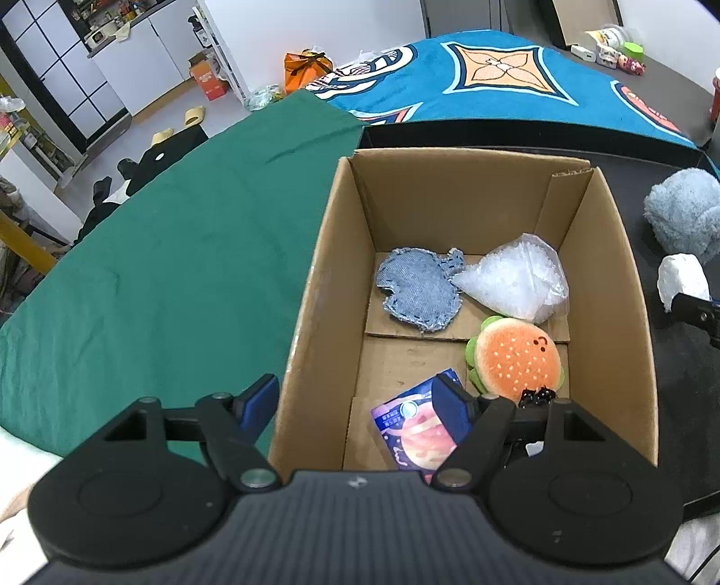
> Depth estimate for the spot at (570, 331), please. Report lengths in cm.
17.5 cm
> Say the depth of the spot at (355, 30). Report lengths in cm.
103.7 cm
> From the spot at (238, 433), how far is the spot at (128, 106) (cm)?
260.1 cm
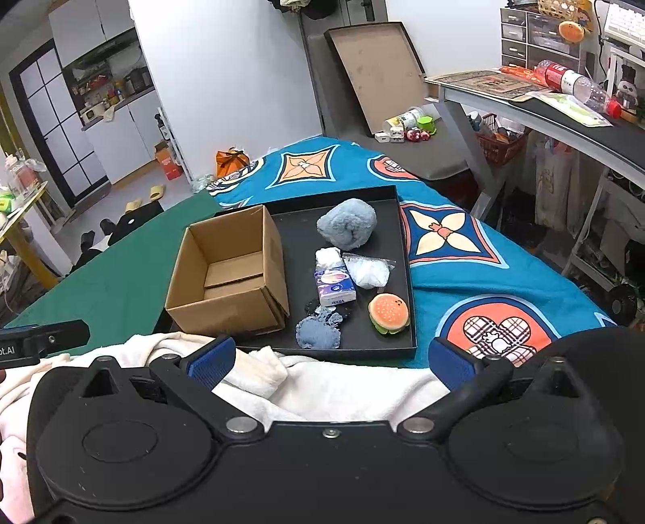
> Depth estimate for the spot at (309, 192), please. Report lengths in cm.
64.1 cm
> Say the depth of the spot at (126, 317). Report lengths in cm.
48.9 cm
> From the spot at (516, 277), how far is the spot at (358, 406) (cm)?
28.9 cm
